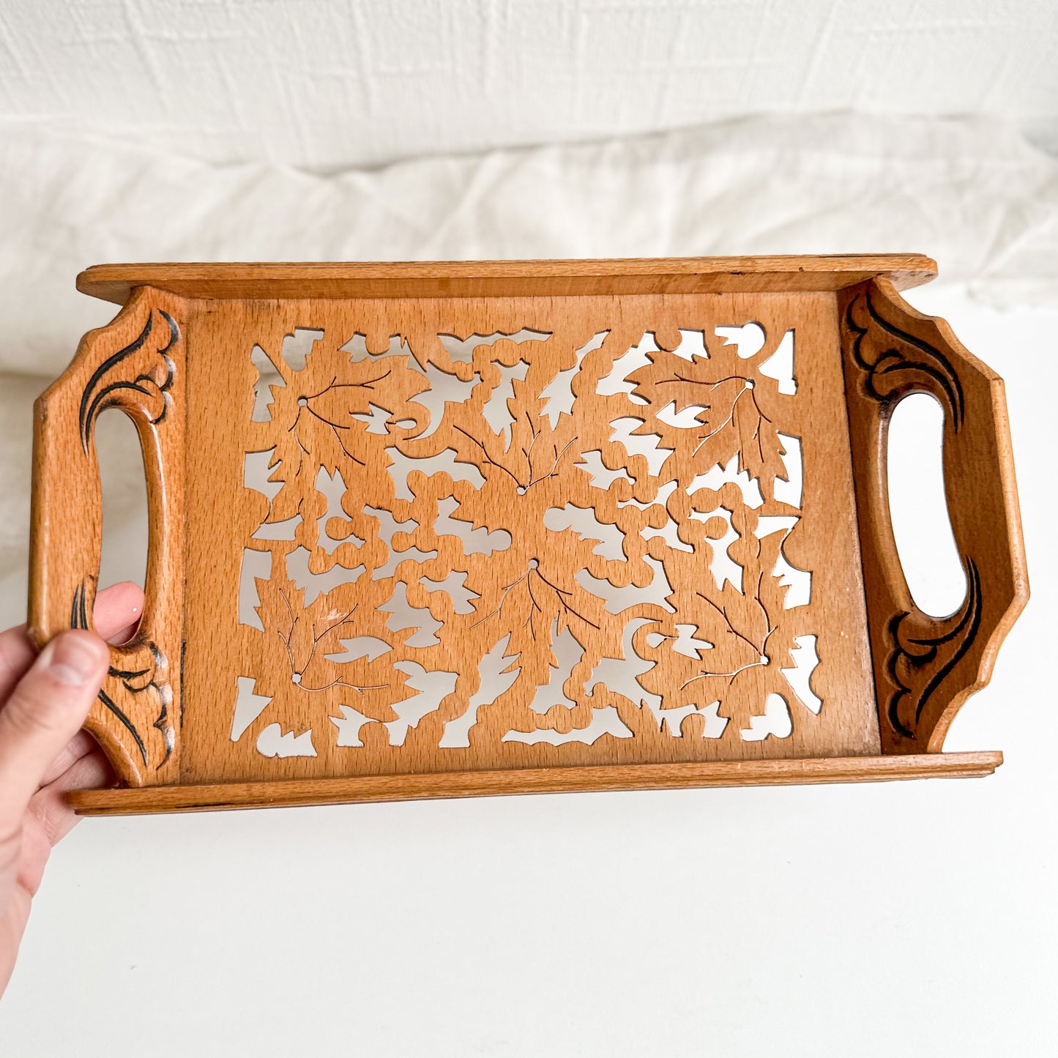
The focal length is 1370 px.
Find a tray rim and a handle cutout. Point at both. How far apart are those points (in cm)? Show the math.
Tray rim: pixel (530, 782), depth: about 42.5 cm
Handle cutout: pixel (121, 498), depth: about 50.5 cm
Gap in the image plane: about 17.5 cm
Depth gap = 50.5 - 42.5 = 8.0 cm
Distance = sqrt(gap in the image plane^2 + depth gap^2) = sqrt(17.5^2 + 8.0^2) = 19.2 cm
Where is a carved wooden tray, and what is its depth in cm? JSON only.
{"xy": [518, 529], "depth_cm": 44.9}
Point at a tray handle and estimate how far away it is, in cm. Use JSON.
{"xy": [75, 525], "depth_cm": 40.4}
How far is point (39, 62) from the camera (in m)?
0.510
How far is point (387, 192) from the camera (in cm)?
53.5
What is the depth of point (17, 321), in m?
0.503
